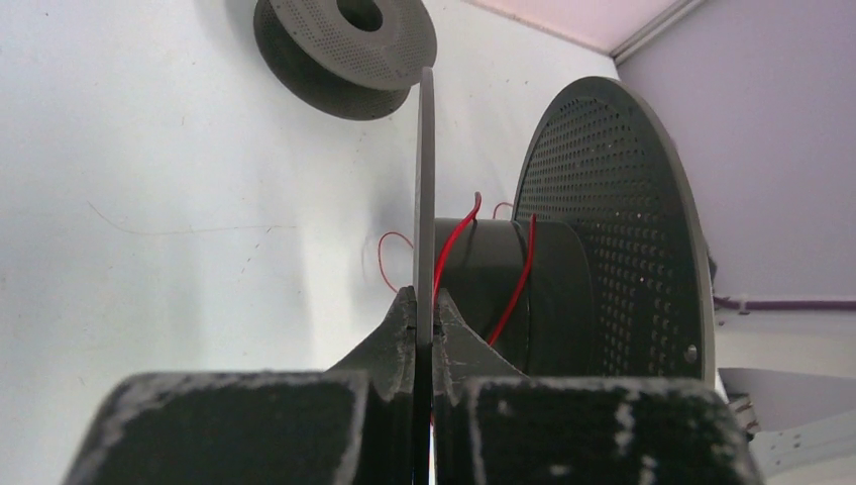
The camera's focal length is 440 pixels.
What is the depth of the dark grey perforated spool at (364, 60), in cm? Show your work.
True size: about 18.8 cm
Opposite edges: (265, 60), (434, 60)
Apparent size = 434 - 265 = 169 px
Depth = focal length * true size / apparent size = 440 * 18.8 / 169 = 48.9 cm
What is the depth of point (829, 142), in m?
0.675
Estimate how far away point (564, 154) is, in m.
0.174
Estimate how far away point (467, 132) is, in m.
0.602
